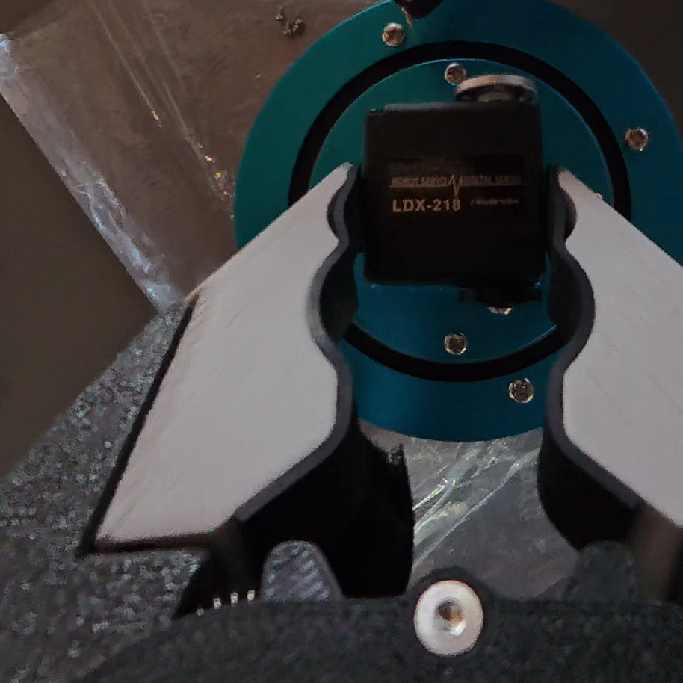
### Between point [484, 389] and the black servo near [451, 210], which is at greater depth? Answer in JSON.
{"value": "point [484, 389]"}

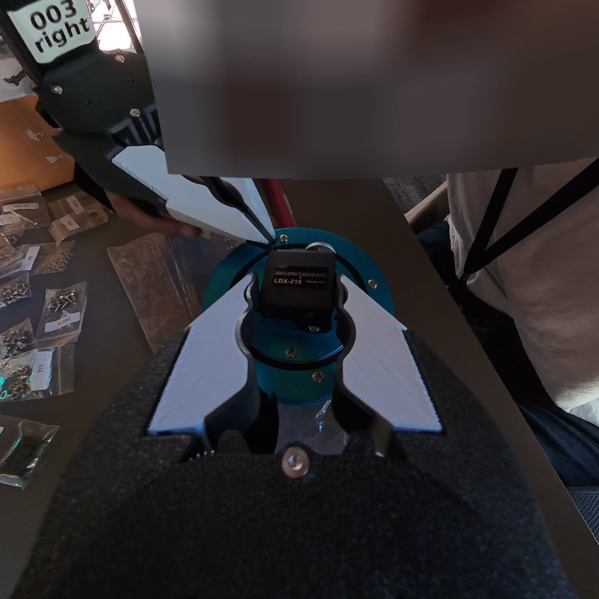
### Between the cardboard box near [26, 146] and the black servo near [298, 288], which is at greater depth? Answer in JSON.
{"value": "cardboard box"}

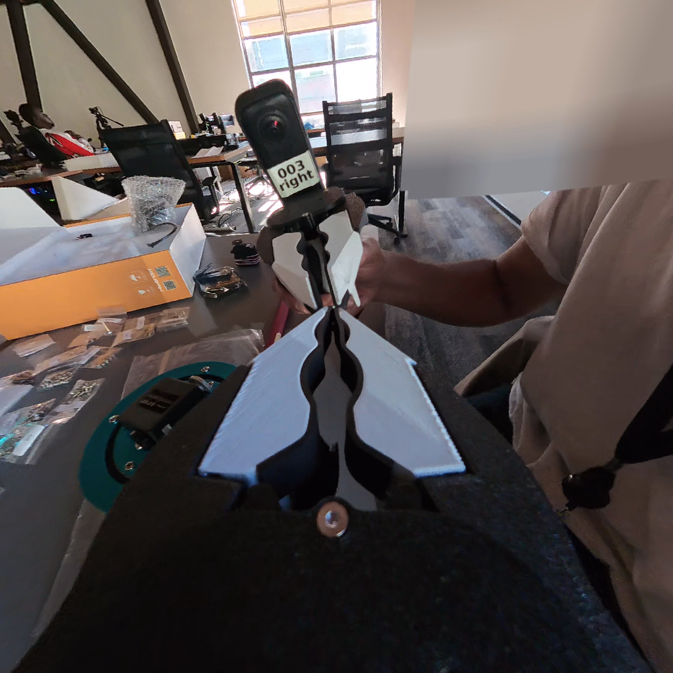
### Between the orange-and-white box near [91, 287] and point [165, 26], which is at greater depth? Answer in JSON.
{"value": "point [165, 26]"}

